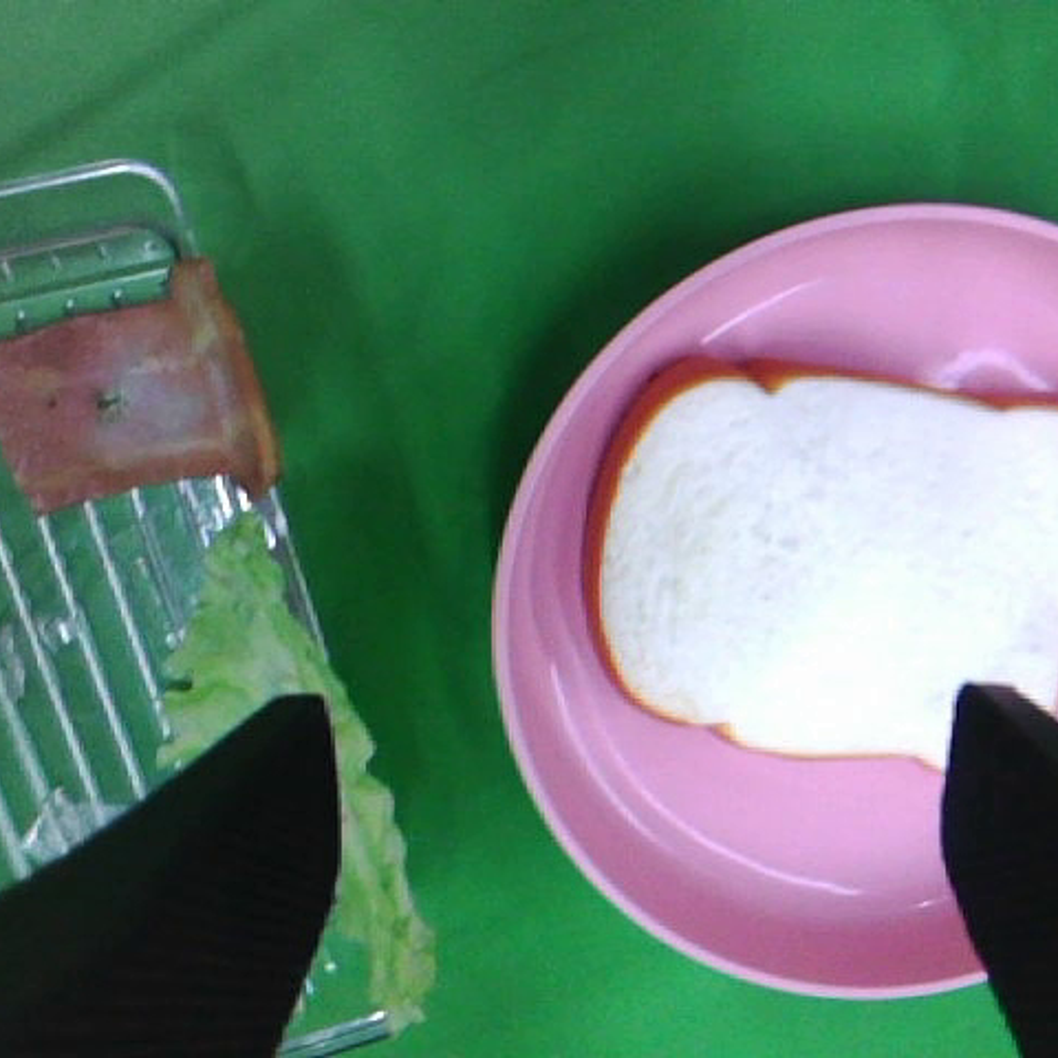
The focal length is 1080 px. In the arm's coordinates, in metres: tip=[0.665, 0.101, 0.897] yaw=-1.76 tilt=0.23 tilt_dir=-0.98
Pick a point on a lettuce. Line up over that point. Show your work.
Lettuce: pixel (247, 651)
Spot straight below the gripper: (530, 502)
Error right in the image ≈ -0.067 m
Error up in the image ≈ -0.040 m
Image right, in the arm's axes = (cos(yaw), sin(yaw)) = (cos(-1.76), sin(-1.76)) = (-0.188, -0.982)
Image up, in the arm's axes = (-sin(yaw), cos(yaw)) = (0.982, -0.188)
Move = error right · image right + error up · image up = -0.067 · (-0.188, -0.982) + (-0.040) · (0.982, -0.188) = (-0.027, 0.073) m
Goal = tip + move = (0.665, 0.101) + (-0.027, 0.073) = (0.638, 0.174) m
Length of the move = √((-0.027)² + 0.073²) = 0.078 m
Lined up already (within 0.02 m)? 0.078 ≥ 0.02, so no
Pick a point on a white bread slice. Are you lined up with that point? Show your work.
White bread slice: pixel (825, 549)
Spot straight below the gripper: (530, 502)
Error right in the image ≈ 0.074 m
Error up in the image ≈ -0.014 m
Image right, in the arm's axes = (cos(yaw), sin(yaw)) = (cos(-1.76), sin(-1.76)) = (-0.188, -0.982)
Image up, in the arm's axes = (-sin(yaw), cos(yaw)) = (0.982, -0.188)
Move = error right · image right + error up · image up = 0.074 · (-0.188, -0.982) + (-0.014) · (0.982, -0.188) = (-0.028, -0.070) m
Goal = tip + move = (0.665, 0.101) + (-0.028, -0.070) = (0.637, 0.031) m
Length of the move = √((-0.028)² + (-0.070)²) = 0.075 m
Lined up (within 0.02 m)? 0.075 ≥ 0.02, so no
